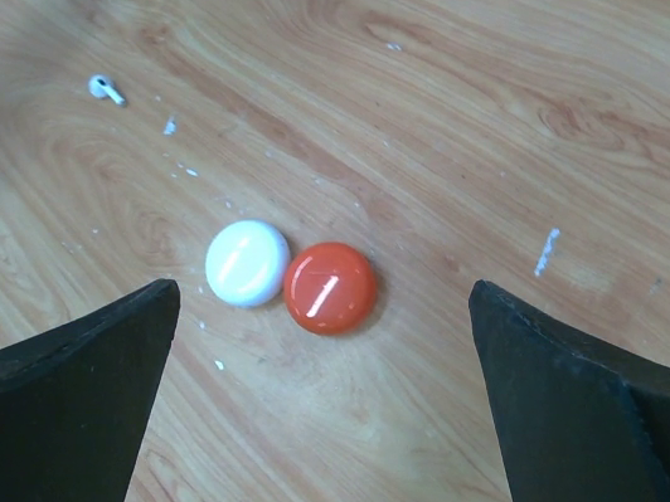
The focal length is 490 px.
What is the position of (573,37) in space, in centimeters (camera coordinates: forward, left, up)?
(26.7, -13.5, 12.1)

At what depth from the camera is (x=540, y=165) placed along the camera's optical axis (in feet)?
0.84

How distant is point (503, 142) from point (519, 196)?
0.107ft

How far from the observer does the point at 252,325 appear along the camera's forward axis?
281 millimetres

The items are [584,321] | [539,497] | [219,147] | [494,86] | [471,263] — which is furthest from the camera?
[219,147]

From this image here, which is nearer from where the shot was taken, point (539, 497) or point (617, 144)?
point (539, 497)

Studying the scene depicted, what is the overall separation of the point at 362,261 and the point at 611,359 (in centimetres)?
17.0

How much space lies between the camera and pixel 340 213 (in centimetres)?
28.3

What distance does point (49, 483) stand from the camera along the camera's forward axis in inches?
3.44

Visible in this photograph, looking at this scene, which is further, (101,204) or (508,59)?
(101,204)

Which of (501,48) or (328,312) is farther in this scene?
(501,48)

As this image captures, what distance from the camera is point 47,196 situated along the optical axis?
0.35 m

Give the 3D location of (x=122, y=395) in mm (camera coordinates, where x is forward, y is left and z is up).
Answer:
(116, 49, -34)

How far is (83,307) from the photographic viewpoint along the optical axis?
31.8cm

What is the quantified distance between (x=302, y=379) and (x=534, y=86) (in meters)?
0.21

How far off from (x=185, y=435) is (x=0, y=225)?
217mm

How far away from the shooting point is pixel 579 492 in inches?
3.42

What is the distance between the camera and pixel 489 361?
0.14 m

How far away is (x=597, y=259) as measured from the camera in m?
0.24

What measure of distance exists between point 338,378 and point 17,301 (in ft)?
0.76

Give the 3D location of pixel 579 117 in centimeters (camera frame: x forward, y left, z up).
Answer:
(25.6, -13.1, 7.2)

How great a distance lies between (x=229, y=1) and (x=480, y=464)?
0.34 metres

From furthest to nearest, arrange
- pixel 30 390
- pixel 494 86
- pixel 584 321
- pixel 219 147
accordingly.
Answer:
pixel 219 147 → pixel 494 86 → pixel 584 321 → pixel 30 390
